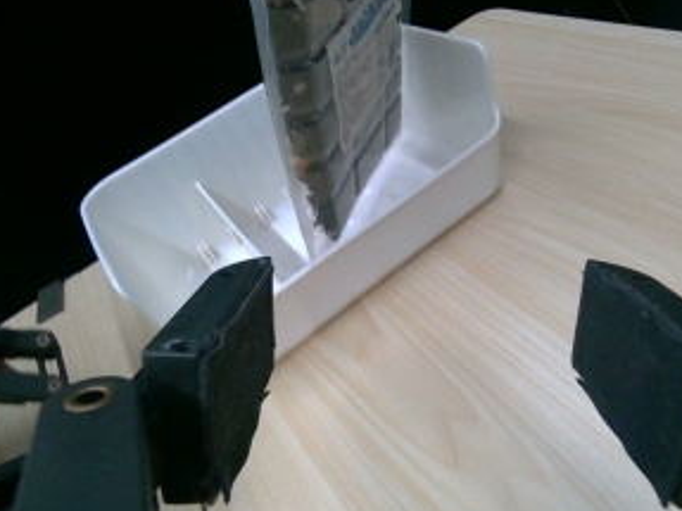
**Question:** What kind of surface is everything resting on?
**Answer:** It's a light tabletop with a wood-grain pattern.

**Question:** Say which is more distant from the camera: the surface at column 405, row 131 or the surface at column 521, row 169. Return JSON.
**Answer:** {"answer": "surface at column 405, row 131"}

**Question:** How much more distant than the packet at column 333, row 86 is the surface at column 493, row 172? Give it in centimeters. Return JSON.
**Answer:** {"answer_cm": 7.1}

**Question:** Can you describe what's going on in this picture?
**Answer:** A white plastic bin with a low divider sits on a table, and a clear package of brownish, blocky items with a printed label stands upright in it. Two dark gripper jaws reach in from the lower left and right, with an open gap between them. The background behind the table is mostly black.

**Question:** So which is further, the surface at column 600, row 15 or the surface at column 146, row 224? Return JSON.
**Answer:** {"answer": "surface at column 600, row 15"}

**Question:** Let me know the depth of the surface at column 528, row 500. Give it in centimeters. Return JSON.
**Answer:** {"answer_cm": 20.2}

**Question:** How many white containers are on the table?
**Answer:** There is one white container on the table.

